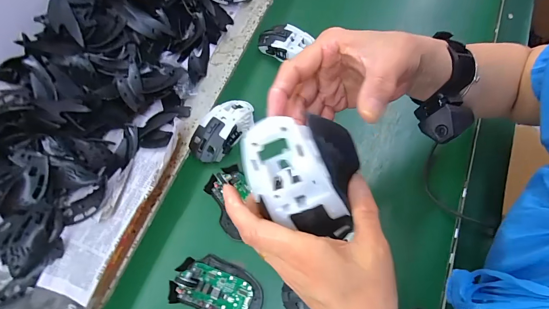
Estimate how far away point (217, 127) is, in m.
0.434
